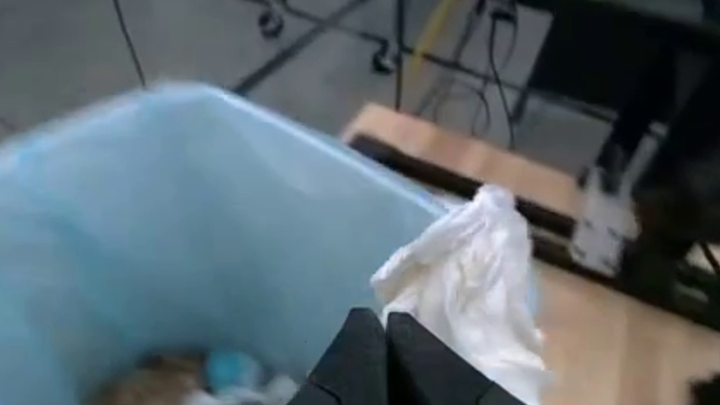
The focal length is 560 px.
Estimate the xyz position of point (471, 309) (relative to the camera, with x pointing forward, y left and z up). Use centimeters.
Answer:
(12.7, -2.5, -2.4)

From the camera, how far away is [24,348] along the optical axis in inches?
10.21

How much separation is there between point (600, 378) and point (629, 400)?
1.23 inches

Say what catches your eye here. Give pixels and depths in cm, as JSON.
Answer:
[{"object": "white tissue scrap", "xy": [474, 281], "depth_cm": 12.9}, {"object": "light blue bag", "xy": [128, 224], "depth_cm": 29.6}]

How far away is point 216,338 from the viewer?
1.261 feet

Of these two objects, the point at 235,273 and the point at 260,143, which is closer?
the point at 260,143

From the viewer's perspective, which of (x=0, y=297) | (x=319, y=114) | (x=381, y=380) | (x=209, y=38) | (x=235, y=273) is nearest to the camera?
(x=381, y=380)

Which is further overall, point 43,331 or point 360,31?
point 360,31

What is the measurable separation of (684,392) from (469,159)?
0.368m

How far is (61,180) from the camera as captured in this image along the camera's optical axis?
0.847 feet

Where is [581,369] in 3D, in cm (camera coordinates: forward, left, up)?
(54.1, -21.6, -16.4)

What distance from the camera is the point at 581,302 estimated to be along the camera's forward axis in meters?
0.607

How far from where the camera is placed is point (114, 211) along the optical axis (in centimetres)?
28.7

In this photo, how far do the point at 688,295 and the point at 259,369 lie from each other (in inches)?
18.87

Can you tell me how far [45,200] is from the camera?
0.254 m

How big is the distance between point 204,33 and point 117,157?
8.148 ft

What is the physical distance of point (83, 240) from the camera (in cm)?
27.9

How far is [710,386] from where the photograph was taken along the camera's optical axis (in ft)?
1.741
